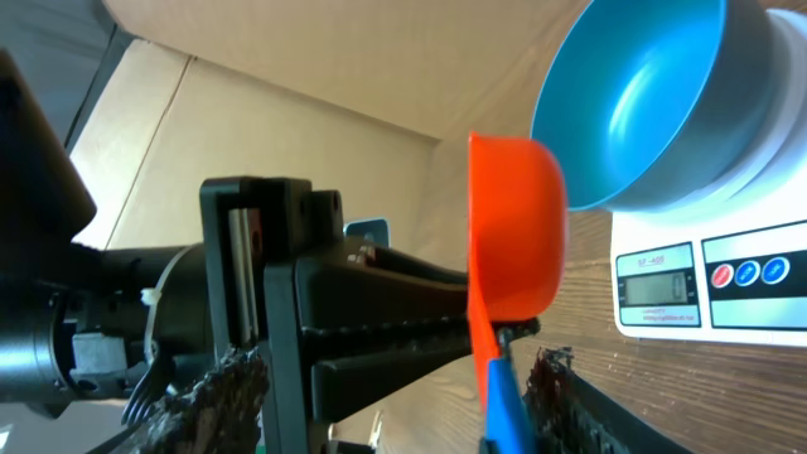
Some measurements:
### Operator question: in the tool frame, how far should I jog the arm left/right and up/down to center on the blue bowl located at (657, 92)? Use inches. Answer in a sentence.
Go 7.5 in to the right and 1.4 in up.

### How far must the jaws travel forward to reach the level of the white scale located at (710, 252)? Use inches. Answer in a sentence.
That'd be 6.1 in.

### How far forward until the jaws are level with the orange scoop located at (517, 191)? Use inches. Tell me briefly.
Looks like 1.1 in.

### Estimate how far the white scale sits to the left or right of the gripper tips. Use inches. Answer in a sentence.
It's 7.6 in to the right.

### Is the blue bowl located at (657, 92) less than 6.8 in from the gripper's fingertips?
no

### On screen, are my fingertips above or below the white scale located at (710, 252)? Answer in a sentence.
In the frame, the fingertips are below the white scale located at (710, 252).

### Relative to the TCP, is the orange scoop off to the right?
yes

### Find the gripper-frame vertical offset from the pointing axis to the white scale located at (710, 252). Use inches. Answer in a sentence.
It's 2.0 in down in the gripper's frame.

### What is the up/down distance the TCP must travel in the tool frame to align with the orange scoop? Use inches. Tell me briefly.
Approximately 1.4 in up.

